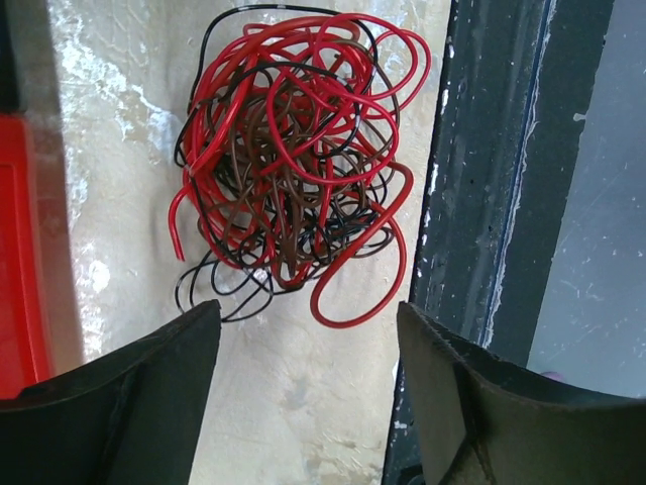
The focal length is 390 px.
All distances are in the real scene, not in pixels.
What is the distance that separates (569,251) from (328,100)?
8.70 inches

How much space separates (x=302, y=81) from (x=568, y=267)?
24.1cm

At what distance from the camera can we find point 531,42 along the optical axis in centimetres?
22.6

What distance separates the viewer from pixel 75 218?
0.552 feet

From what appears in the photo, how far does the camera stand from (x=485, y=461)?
68mm

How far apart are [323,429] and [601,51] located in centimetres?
29.6

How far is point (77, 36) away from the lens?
0.500 ft

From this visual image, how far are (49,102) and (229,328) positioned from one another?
0.420 ft

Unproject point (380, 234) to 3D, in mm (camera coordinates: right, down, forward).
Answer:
(29, -6, 227)

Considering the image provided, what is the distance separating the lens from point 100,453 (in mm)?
68

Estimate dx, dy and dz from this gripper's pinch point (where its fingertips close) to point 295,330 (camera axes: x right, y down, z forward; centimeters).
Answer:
(-1.1, 2.4, 7.5)

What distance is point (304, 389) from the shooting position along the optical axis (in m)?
0.235

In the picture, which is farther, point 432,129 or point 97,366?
point 432,129

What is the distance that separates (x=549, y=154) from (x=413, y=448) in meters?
0.222

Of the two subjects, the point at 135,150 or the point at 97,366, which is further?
the point at 135,150

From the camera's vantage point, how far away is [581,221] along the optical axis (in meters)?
0.279

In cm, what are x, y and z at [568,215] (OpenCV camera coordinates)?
(16.7, -2.1, 27.2)

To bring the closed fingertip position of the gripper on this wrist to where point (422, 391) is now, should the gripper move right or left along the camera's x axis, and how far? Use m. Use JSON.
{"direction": "right", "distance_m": 0.034}

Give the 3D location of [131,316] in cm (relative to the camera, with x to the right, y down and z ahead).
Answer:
(-9.5, 3.4, 18.8)

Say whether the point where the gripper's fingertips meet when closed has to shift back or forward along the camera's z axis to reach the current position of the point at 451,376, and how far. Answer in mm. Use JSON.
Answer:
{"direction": "back", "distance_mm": 63}

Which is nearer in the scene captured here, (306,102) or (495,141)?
(306,102)

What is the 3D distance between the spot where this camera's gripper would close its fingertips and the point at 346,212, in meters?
0.063

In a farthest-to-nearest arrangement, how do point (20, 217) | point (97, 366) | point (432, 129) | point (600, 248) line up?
point (600, 248) → point (432, 129) → point (20, 217) → point (97, 366)

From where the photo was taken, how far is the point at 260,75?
17.0cm

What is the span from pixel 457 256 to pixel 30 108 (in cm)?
22.8

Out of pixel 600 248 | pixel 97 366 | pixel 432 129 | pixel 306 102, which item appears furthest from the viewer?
pixel 600 248

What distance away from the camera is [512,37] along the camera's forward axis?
22.1 cm
